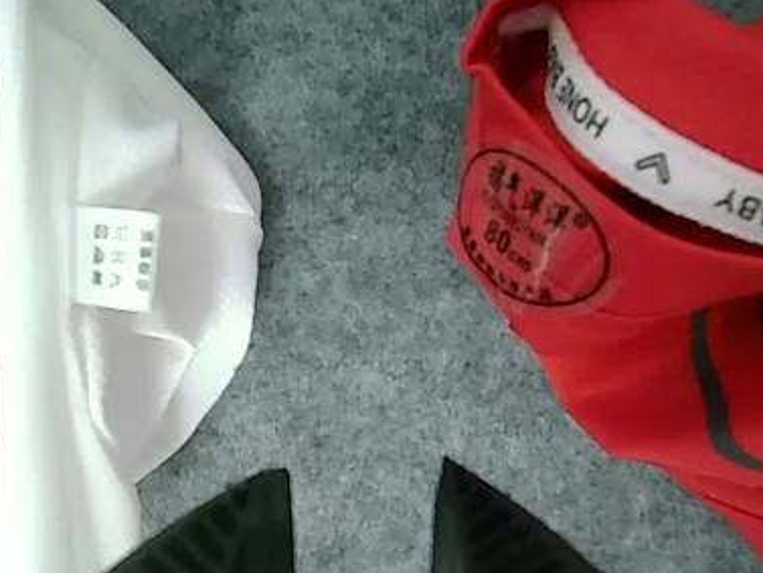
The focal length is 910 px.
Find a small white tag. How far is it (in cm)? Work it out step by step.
Location: (118, 241)
Opposite edges: (111, 307), (120, 208)
Size in the image = sqrt((120 - 111)**2 + (307 - 208)**2) = 99 px
Actual size ~ 1.4 cm
Depth = focal length * actual size / size in the image = 910 * 1.4 / 99 = 12.9 cm
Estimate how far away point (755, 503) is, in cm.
18.0
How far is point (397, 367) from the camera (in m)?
0.187
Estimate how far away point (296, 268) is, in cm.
18.2
